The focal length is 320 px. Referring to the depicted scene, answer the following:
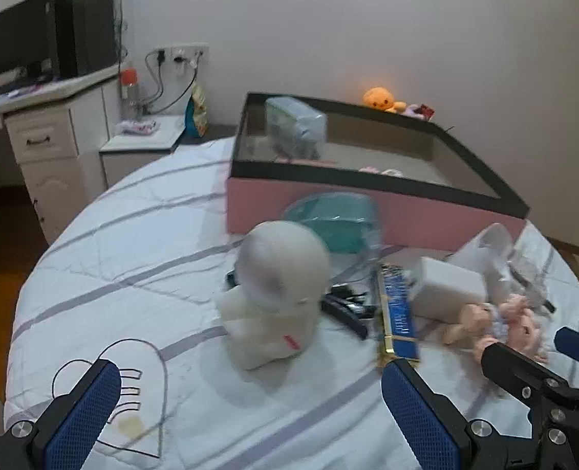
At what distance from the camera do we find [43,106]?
0.719m

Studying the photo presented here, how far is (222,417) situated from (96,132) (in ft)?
3.787

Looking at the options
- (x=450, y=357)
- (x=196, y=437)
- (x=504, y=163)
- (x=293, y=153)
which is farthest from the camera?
(x=504, y=163)

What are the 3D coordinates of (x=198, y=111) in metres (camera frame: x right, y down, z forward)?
(-0.343, -0.498, 1.146)

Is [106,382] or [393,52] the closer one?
[106,382]

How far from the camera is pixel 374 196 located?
0.711 feet

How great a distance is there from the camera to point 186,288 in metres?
0.175

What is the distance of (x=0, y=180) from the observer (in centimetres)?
136.4

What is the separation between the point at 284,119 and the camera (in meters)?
0.311

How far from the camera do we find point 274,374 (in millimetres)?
139

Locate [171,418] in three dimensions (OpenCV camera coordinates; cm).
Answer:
(-4.9, 7.8, 11.2)

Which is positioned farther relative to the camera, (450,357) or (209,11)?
(209,11)

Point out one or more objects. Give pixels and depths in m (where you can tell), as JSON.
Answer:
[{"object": "black clip", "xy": [345, 305], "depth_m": 0.174}, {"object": "nightstand", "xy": [141, 147], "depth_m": 1.004}, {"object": "white figurine", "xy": [274, 295], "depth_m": 0.123}, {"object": "monitor", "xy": [20, 44]}]

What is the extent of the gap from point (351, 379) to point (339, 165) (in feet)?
0.821

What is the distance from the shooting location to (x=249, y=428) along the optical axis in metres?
0.115

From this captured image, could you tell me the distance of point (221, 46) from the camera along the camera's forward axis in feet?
3.711

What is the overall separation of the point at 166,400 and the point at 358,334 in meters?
0.107

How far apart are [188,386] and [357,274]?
129mm
